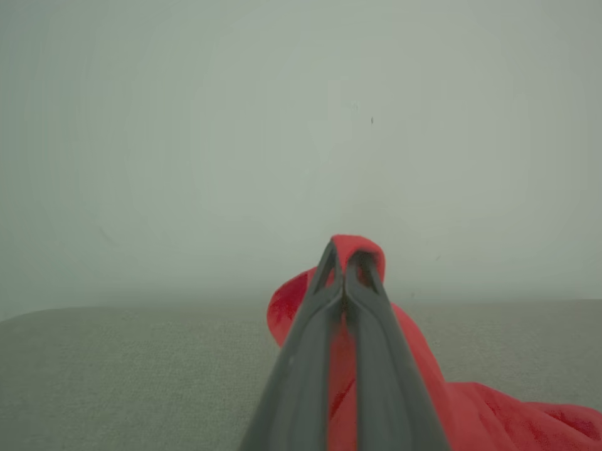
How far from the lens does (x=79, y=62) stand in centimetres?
40.2

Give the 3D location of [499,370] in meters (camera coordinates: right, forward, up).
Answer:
(0.241, 0.349, -0.178)

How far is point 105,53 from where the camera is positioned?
39.8 centimetres

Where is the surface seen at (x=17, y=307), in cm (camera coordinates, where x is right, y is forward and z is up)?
(-46.5, 54.6, -13.6)

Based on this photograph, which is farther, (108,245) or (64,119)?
(108,245)

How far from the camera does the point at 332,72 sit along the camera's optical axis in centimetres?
41.7

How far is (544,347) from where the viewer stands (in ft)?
1.288

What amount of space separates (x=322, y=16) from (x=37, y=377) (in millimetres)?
510

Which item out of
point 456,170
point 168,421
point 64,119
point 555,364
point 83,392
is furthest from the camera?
point 456,170

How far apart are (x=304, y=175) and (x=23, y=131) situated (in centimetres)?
37.7

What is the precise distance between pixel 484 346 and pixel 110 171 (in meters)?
0.572

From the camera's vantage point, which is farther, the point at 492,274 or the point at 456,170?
the point at 492,274

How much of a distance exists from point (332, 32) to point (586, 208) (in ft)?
1.881

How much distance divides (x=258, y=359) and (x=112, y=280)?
31.9 cm

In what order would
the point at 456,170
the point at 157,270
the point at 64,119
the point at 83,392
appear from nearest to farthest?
the point at 83,392 → the point at 64,119 → the point at 456,170 → the point at 157,270

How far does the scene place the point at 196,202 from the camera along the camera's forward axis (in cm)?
48.5

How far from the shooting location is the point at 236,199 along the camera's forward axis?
0.486m

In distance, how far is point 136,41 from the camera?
0.395m

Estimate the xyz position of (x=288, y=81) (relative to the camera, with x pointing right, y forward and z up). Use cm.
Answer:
(-1.7, 42.0, 19.8)

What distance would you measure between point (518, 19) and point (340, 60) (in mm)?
271

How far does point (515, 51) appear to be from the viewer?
41.0cm

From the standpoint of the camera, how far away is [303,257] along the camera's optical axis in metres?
0.535

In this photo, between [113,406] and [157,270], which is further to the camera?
[157,270]
